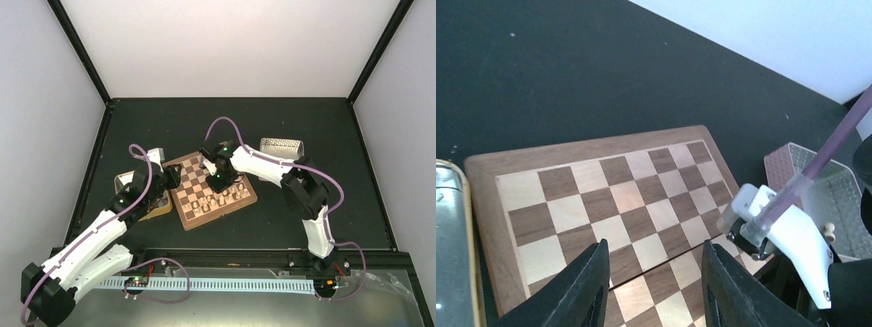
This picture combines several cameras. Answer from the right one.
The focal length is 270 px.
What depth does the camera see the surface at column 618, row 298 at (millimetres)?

Approx. 224 millimetres.

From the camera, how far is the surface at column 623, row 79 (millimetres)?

Approx. 381 millimetres.

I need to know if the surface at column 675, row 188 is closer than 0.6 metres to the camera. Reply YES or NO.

YES.

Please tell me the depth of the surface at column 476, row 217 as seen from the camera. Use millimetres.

Approx. 203 millimetres.

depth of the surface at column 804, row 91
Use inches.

Approx. 26.4 inches.

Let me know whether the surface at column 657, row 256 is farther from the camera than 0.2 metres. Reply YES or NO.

YES.

